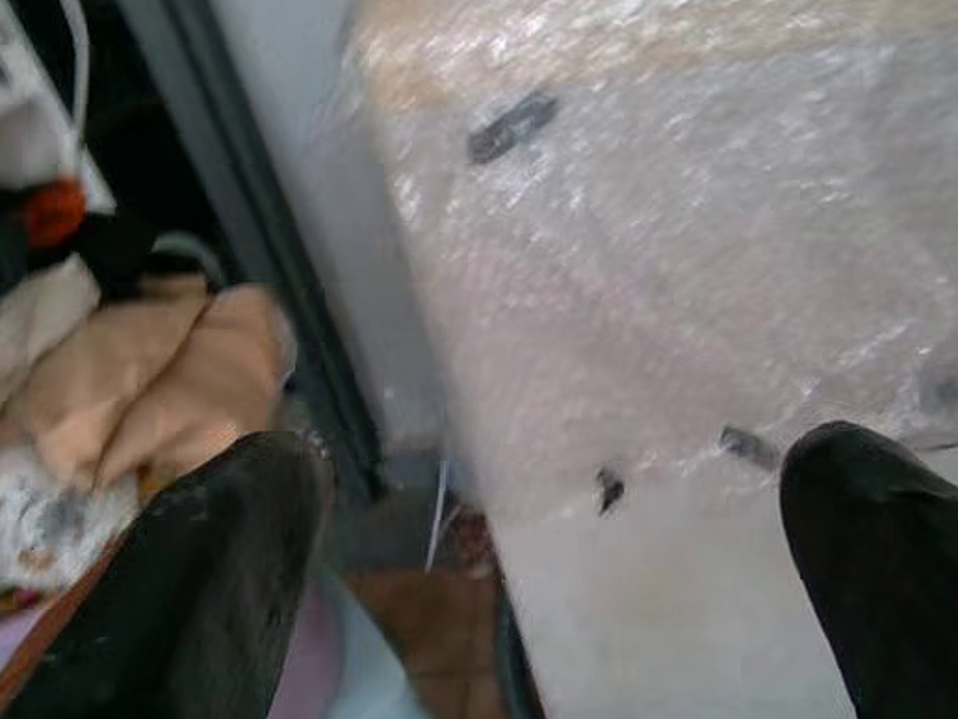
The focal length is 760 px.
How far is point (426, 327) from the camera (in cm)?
44.4
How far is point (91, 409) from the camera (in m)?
0.43
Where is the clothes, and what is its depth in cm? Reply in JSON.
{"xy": [116, 396], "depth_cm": 44.5}
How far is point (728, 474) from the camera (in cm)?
47.9
